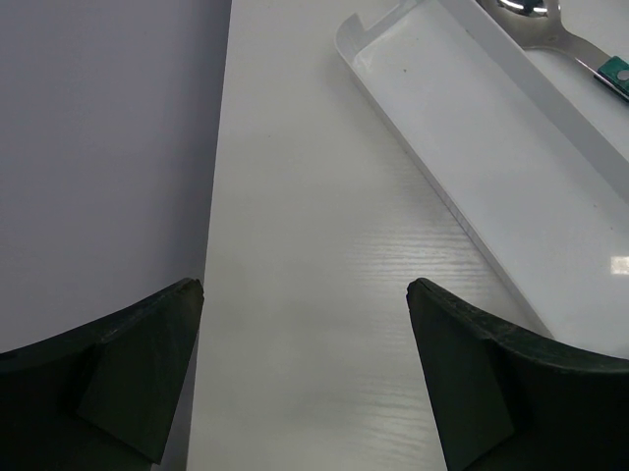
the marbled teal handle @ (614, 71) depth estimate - 209 mm
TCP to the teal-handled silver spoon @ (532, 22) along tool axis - 163 mm
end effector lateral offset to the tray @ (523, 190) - right: 128 mm
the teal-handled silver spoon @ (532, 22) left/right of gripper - right
